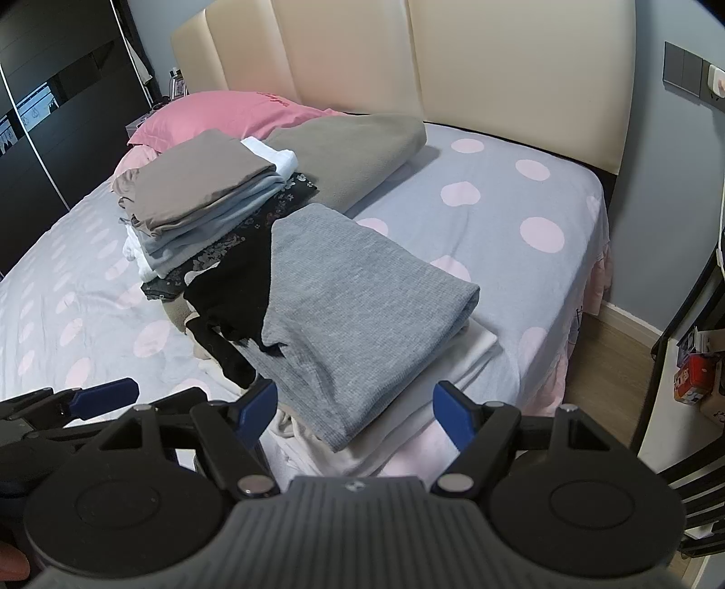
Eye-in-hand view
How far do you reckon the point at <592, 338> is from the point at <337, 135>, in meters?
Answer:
I get 0.819 m.
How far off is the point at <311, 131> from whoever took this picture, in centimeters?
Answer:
About 59.7 cm.
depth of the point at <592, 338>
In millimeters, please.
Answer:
Approximately 774 mm.
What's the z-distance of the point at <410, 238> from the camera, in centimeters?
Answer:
45.4 cm or so.
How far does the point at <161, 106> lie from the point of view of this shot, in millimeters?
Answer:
The depth is 1511 mm.
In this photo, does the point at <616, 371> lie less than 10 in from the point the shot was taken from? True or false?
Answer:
False
